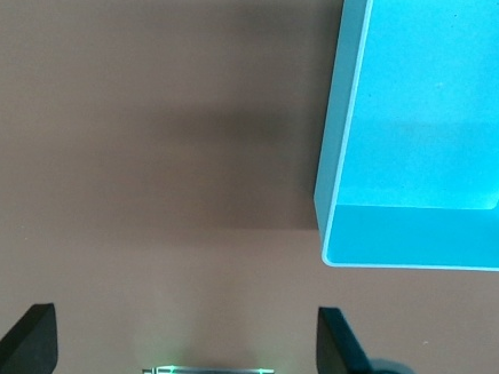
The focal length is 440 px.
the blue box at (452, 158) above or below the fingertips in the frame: above
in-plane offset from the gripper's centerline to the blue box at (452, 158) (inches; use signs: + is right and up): 10.9, 0.8
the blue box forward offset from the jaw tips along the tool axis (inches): 13.3
